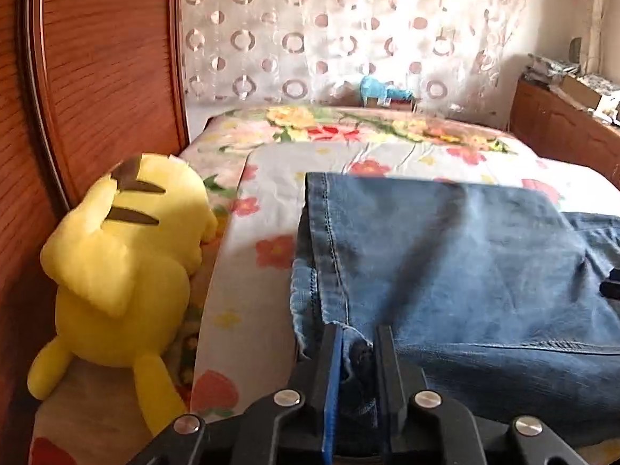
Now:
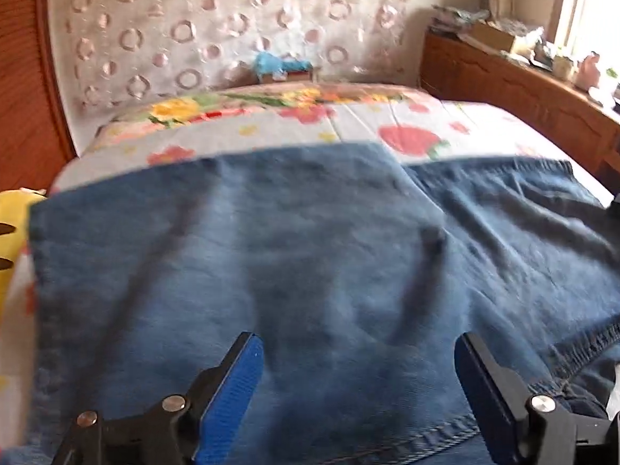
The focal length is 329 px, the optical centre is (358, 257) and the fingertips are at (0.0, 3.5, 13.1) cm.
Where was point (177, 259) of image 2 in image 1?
[456, 237]
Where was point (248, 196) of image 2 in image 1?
[485, 212]
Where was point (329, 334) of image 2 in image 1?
[541, 299]
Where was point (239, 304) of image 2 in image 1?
[492, 271]
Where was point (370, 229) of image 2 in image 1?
[552, 248]
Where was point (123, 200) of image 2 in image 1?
[396, 191]
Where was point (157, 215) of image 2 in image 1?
[426, 207]
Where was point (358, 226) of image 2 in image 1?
[546, 244]
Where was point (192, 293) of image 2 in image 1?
[467, 259]
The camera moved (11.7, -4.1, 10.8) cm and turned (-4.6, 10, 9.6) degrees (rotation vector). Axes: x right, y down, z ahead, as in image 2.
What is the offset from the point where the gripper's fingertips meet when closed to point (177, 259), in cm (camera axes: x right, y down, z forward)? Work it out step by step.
In image 1: (456, 237)
Lens distortion: too large to triangulate
Depth by eye ≈ 14.8 cm
Right of the camera ≈ -9.2 cm
Down from the camera ≈ 0.1 cm
From the fingertips = (right, down, depth) - fingertips = (-9.2, 0.1, 14.8) - (0.0, 3.5, 13.1) = (-9.2, -3.4, 1.7) cm
Between the fingers? no
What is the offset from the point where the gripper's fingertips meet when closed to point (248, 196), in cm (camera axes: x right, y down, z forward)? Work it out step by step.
In image 1: (485, 212)
Lens distortion: too large to triangulate
Depth by eye ≈ 18.2 cm
Right of the camera ≈ -6.5 cm
Down from the camera ≈ -3.5 cm
From the fingertips = (right, down, depth) - fingertips = (-6.5, -3.5, 18.2) - (0.0, 3.5, 13.1) = (-6.5, -7.0, 5.1) cm
Between the fingers? no
